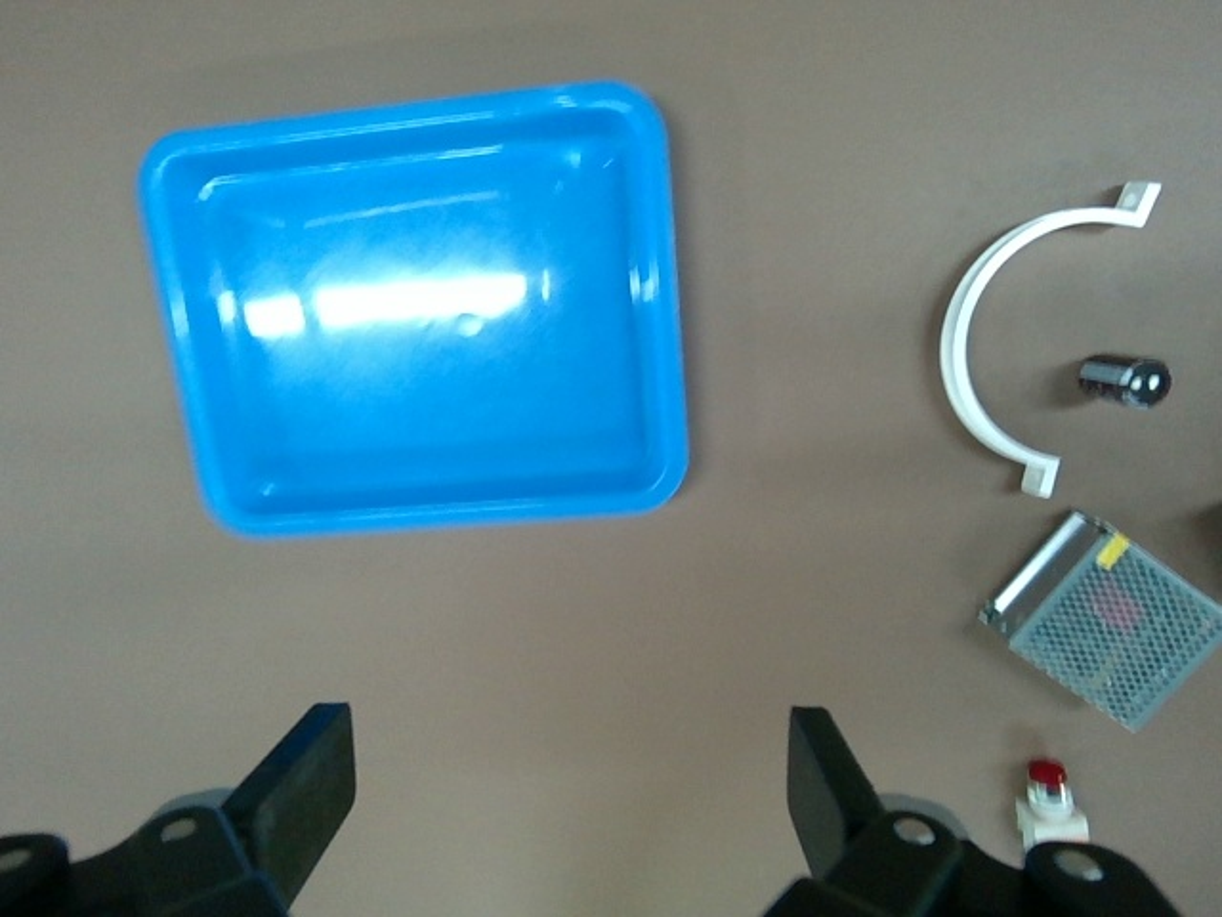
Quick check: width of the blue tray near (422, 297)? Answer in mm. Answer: Approximately 337 millimetres.
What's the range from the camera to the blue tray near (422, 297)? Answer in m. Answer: That's 0.495 metres.
